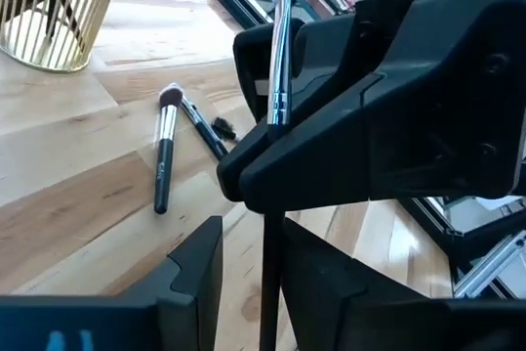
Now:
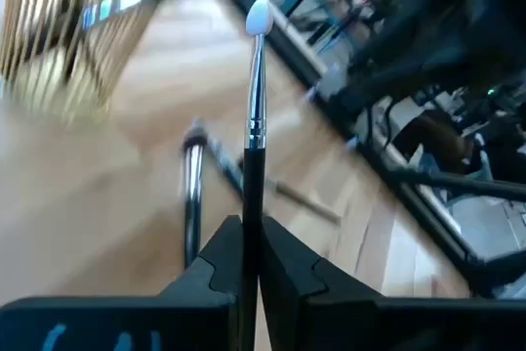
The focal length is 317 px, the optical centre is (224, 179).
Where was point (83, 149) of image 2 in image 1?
[63, 93]
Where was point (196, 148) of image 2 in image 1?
[171, 106]
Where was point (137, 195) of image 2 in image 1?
[112, 136]
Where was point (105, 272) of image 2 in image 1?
[78, 193]
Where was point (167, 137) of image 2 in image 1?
[144, 94]
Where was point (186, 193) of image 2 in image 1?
[160, 141]
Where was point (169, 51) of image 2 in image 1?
[150, 26]
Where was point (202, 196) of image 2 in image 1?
[176, 146]
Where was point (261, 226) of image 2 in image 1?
on the gripper
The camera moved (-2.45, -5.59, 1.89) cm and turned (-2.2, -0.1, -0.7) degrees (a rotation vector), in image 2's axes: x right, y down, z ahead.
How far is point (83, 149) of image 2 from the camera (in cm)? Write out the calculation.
Match in image 1: (63, 93)
Lens distortion: small
With the camera's turn undone = (63, 93) rotated by (2.2, 0.1, 0.7) degrees = (63, 78)
Shift in y = 78 - 149 = -71 px
Pixels from centre = 78 - 179 = -101 px
Depth = (focal length · move down - pixels from centre · move ahead) / shift = (317 · (-5.59) - (-101) · 1.89) / (-71) = (-1772.03 - (-190.89)) / (-71) = -1581.14 / (-71) = 22.3 cm
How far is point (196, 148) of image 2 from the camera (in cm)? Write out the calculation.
Match in image 1: (171, 106)
Lens distortion: small
With the camera's turn undone = (171, 106) rotated by (2.2, 0.1, 0.7) degrees = (172, 92)
Shift in y = 92 - 148 = -56 px
Pixels from centre = 92 - 179 = -87 px
Depth = (focal length · move down - pixels from centre · move ahead) / shift = (317 · (-5.59) - (-87) · 1.89) / (-56) = (-1772.03 - (-164.43)) / (-56) = -1607.6 / (-56) = 28.7 cm
